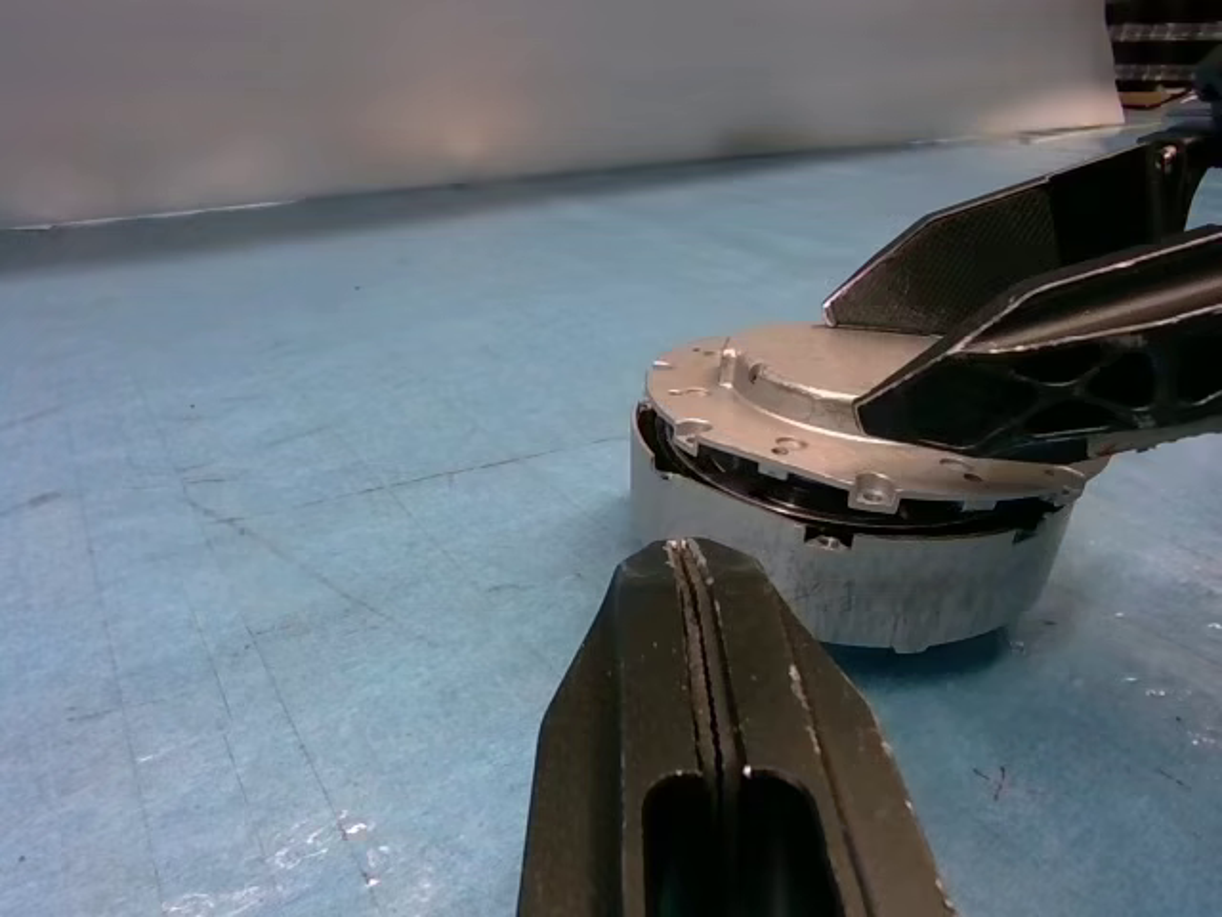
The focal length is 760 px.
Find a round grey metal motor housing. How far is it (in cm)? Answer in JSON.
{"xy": [905, 549], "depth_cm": 12.2}
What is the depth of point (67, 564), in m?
0.171
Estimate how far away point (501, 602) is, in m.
0.161
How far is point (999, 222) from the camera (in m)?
0.158
